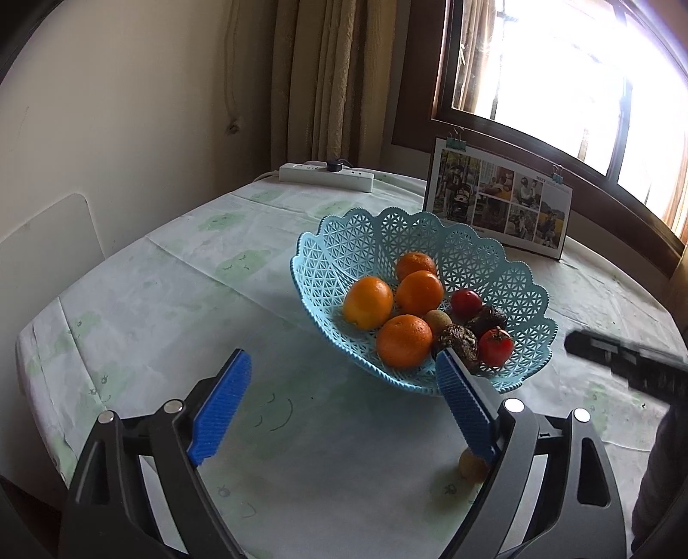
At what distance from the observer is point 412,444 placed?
0.446ft

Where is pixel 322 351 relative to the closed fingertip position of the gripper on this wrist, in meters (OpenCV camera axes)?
(-0.014, 0.016, 0.058)

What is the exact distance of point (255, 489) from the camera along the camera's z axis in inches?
4.14

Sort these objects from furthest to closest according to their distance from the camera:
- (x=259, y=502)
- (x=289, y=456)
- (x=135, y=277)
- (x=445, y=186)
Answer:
(x=445, y=186)
(x=135, y=277)
(x=289, y=456)
(x=259, y=502)

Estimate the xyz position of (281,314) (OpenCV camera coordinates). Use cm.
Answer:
(-5.0, 2.6, 21.3)

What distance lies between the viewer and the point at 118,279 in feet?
0.708

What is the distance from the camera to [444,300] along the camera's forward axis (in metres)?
0.245

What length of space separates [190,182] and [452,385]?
752 millimetres

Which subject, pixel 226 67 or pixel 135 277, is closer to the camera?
pixel 135 277

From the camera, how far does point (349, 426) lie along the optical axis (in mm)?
144

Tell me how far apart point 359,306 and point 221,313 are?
4.50 inches

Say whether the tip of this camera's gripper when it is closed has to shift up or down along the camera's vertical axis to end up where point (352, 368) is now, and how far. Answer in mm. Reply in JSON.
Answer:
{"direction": "down", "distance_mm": 26}

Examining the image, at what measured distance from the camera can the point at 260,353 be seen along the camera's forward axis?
0.180m

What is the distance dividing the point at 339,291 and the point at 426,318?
3.00 inches

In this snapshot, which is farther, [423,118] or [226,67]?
[423,118]

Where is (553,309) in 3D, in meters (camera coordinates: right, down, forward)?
(0.268, 0.035, 0.256)

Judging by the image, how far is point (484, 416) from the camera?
0.066 m

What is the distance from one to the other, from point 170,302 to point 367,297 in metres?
0.176

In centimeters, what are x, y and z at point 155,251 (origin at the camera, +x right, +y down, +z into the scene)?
(-22.6, -3.7, 26.2)

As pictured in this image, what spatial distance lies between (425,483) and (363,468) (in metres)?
0.038

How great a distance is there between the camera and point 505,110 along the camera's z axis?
0.689 meters

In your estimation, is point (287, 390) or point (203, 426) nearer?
point (203, 426)

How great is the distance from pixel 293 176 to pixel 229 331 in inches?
14.93

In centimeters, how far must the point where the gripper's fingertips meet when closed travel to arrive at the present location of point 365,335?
6.7

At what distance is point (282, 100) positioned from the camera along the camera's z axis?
66.1cm

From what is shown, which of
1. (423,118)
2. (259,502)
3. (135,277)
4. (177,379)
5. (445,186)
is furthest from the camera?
(423,118)

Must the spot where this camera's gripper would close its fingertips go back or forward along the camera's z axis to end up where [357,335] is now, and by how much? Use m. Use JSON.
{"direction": "forward", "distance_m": 0.061}
